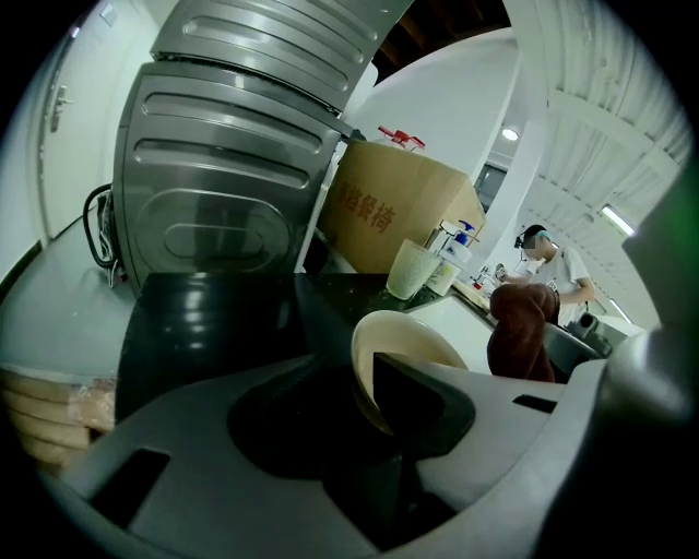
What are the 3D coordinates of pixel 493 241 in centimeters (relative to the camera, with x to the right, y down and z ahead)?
(137.8, -34.2, 128.3)

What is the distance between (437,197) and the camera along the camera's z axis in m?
0.394

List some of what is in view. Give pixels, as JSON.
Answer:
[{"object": "bowl", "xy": [406, 332]}]

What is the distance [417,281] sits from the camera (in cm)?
29.6

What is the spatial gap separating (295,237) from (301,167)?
0.200 meters

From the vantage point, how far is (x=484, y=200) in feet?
11.970

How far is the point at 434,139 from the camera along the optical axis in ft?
2.792

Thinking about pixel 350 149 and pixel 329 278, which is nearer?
pixel 329 278

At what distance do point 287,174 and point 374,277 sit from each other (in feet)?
1.068

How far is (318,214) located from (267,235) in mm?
164

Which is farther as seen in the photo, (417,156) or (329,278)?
(417,156)

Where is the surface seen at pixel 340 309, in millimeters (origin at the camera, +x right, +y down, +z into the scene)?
(-13, 43, 216)

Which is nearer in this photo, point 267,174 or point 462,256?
point 267,174

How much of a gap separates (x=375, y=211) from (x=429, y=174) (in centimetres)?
21.2

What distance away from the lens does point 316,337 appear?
0.535 feet

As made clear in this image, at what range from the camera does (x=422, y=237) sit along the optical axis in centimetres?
43.9

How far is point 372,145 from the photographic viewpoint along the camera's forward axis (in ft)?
1.731

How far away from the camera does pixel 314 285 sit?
233 mm
